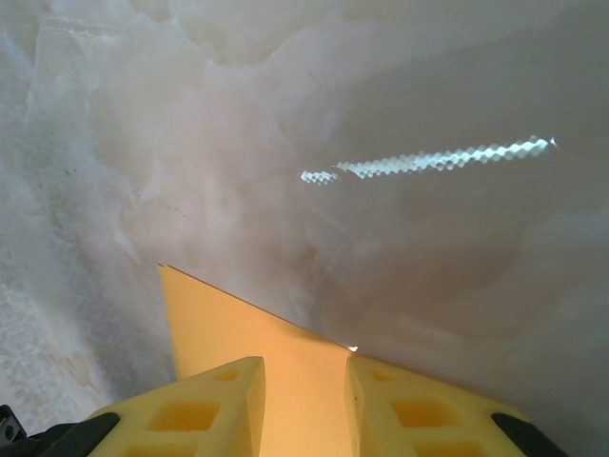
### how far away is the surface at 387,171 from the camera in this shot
It's 6.9 cm away.

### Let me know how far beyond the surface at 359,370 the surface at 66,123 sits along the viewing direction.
Around 5.9 cm deeper.

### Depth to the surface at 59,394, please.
Estimated at 28.0 cm.

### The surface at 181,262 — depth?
Depth: 11.9 cm.

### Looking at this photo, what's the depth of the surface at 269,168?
About 8.5 cm.

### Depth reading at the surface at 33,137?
Roughly 16.1 cm.

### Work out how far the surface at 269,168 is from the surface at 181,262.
Roughly 5.2 cm.

